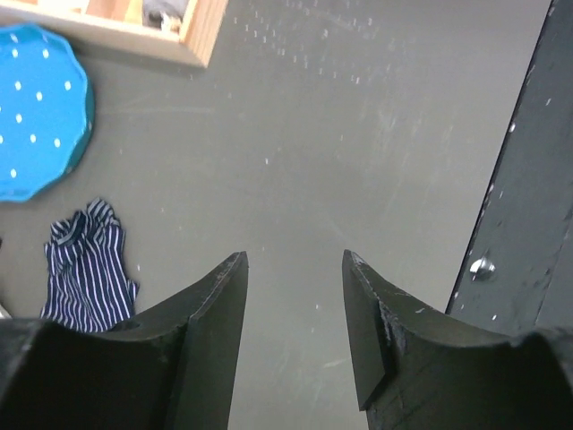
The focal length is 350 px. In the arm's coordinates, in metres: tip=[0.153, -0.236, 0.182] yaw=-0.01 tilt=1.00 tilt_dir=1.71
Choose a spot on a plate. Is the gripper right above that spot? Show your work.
Plate: pixel (47, 93)
Where the gripper would land: (337, 257)
Offset right in the image ≈ -0.314 m
Offset up in the image ≈ 0.178 m
Image right, in the arm's axes = (cos(yaw), sin(yaw)) = (cos(-0.01), sin(-0.01)) = (1.000, -0.010)
Image up, in the arm's axes = (-sin(yaw), cos(yaw)) = (0.010, 1.000)
Move = offset right * image right + offset up * image up = -0.314 * (1.000, -0.010) + 0.178 * (0.010, 1.000) = (-0.312, 0.181) m
Target = tip + move = (0.153, -0.236) + (-0.312, 0.181) = (-0.159, -0.055) m
Distance to move = sqrt((-0.312)^2 + 0.181^2) = 0.361 m
Lined up (within 0.02 m)? 0.361 >= 0.02, so no
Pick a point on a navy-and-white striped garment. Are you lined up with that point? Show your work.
Navy-and-white striped garment: pixel (92, 295)
Where the gripper would land: (337, 257)
Offset right in the image ≈ -0.239 m
Offset up in the image ≈ -0.037 m
Image right, in the arm's axes = (cos(yaw), sin(yaw)) = (cos(-0.01), sin(-0.01)) = (1.000, -0.010)
Image up, in the arm's axes = (-sin(yaw), cos(yaw)) = (0.010, 1.000)
Move = offset right * image right + offset up * image up = -0.239 * (1.000, -0.010) + (-0.037) * (0.010, 1.000) = (-0.239, -0.035) m
Target = tip + move = (0.153, -0.236) + (-0.239, -0.035) = (-0.086, -0.271) m
Distance to move = sqrt((-0.239)^2 + (-0.035)^2) = 0.242 m
Lined up (within 0.02 m)? 0.242 >= 0.02, so no
